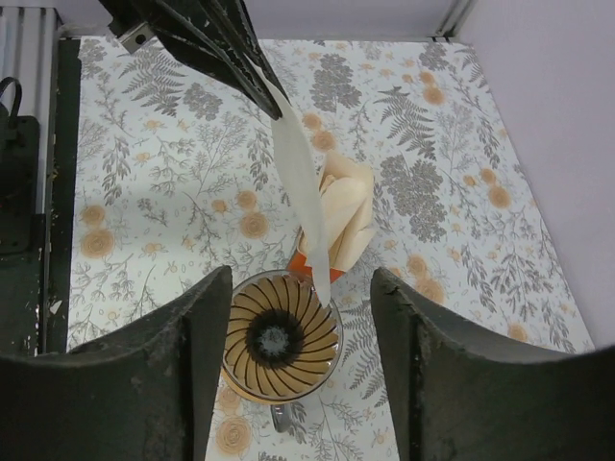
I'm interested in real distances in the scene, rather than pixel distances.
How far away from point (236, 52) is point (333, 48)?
22.28 inches

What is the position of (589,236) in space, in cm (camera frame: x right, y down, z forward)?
(41.8, 0.7, 54.8)

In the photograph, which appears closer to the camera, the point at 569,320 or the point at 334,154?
the point at 334,154

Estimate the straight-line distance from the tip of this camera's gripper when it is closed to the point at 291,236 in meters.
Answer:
0.382

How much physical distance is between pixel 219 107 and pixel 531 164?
52.8 centimetres

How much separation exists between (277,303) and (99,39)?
20.89 inches

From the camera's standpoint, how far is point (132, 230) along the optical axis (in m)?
0.494

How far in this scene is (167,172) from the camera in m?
0.533

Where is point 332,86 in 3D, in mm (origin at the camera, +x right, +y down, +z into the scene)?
(45, -248, 642)

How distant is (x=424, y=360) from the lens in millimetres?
87

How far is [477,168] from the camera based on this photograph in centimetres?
63.3

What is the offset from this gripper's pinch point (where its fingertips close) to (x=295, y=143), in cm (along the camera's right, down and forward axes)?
(-0.3, -6.1, 3.8)

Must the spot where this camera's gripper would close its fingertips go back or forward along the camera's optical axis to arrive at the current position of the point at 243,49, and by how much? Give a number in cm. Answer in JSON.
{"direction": "forward", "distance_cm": 2.5}

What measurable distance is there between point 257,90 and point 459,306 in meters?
0.464

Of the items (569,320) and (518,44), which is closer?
(569,320)

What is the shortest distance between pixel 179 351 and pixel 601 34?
0.669 meters

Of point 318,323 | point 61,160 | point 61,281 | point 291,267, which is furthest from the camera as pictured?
point 61,160

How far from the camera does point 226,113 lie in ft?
1.922

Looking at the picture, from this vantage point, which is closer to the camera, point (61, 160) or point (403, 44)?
point (61, 160)

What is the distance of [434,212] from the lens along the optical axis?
0.586m

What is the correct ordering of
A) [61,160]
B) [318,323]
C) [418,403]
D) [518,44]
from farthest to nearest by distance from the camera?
1. [518,44]
2. [61,160]
3. [318,323]
4. [418,403]

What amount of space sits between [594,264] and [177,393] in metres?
0.645

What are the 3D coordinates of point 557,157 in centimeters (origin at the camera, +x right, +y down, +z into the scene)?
(39.6, -11.6, 58.6)

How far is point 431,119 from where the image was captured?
2.149 ft

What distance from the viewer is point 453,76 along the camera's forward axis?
0.704m

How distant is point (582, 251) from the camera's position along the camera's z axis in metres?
0.560

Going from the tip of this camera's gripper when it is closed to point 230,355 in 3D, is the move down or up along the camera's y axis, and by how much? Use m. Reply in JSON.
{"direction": "down", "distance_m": 0.094}
